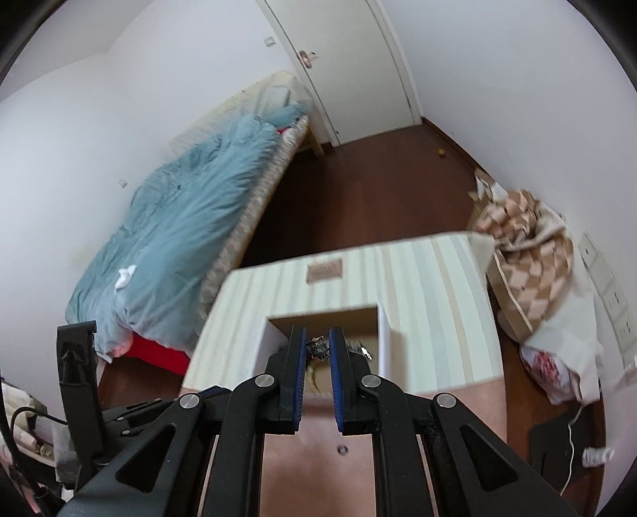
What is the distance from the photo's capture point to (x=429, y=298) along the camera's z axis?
1.163 ft

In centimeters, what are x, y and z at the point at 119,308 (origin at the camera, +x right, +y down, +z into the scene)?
(-52.3, 9.9, 48.8)

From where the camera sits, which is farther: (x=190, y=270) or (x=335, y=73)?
(x=335, y=73)

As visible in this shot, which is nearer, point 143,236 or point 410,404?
point 410,404

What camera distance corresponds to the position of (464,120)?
3.368ft

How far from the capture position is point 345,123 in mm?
2044

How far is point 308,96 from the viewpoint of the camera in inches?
70.45

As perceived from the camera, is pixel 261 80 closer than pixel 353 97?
Yes

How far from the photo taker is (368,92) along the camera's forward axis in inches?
69.54

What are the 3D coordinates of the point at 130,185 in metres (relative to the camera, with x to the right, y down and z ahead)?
(-1.838, -0.835, 1.801)

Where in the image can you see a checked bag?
[530, 255]

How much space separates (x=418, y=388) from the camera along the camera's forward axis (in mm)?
275

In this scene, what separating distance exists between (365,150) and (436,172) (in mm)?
794

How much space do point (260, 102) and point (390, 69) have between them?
1.209 metres

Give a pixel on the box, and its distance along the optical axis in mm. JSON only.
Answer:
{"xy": [384, 338], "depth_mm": 280}

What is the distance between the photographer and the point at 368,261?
0.458 m

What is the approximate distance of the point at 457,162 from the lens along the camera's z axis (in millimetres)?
1311

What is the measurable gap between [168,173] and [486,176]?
226.6 centimetres

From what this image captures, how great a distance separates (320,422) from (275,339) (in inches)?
5.78
